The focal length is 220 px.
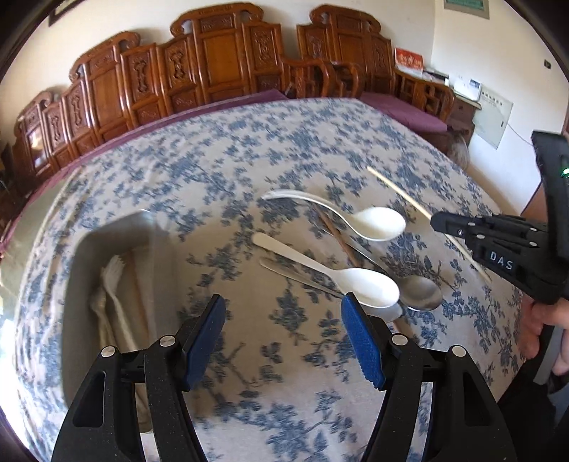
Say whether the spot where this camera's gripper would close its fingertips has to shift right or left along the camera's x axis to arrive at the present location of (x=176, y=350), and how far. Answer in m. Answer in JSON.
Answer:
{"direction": "left", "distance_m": 0.041}

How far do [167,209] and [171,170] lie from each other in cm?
11.2

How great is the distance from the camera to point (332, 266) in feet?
0.705

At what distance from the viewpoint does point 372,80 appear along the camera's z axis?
1.090 m

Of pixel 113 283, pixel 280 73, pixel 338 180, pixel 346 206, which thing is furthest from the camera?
pixel 280 73

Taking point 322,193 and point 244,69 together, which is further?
point 244,69

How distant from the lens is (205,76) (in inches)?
34.69

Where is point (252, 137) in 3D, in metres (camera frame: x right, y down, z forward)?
(-0.063, -0.209, 0.401)

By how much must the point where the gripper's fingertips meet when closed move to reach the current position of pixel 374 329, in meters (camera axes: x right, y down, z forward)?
(0.037, 0.001, -0.053)

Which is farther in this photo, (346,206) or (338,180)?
(338,180)

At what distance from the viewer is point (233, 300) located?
0.635 ft

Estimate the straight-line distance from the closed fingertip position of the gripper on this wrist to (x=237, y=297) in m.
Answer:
0.080

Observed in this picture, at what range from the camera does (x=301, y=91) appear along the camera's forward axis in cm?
85.3

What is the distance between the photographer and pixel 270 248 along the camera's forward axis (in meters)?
0.223

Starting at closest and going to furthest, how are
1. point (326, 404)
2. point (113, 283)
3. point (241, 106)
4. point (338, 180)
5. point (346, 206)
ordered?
point (326, 404) → point (113, 283) → point (346, 206) → point (338, 180) → point (241, 106)

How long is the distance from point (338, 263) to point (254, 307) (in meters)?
0.093

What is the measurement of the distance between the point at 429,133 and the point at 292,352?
1158mm

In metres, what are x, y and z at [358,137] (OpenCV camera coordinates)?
(0.154, -0.218, 0.401)

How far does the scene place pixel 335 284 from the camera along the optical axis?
20.1 centimetres

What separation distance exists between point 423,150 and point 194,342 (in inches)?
20.66

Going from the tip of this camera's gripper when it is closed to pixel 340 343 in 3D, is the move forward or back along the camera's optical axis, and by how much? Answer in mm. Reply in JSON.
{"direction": "forward", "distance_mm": 35}

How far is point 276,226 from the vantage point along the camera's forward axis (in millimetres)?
249

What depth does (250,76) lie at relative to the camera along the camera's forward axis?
952mm

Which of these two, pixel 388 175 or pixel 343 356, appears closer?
pixel 343 356

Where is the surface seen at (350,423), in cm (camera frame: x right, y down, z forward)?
(5.1, 14.2, 12.1)

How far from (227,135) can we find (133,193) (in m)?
0.231

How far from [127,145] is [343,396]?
2.352ft
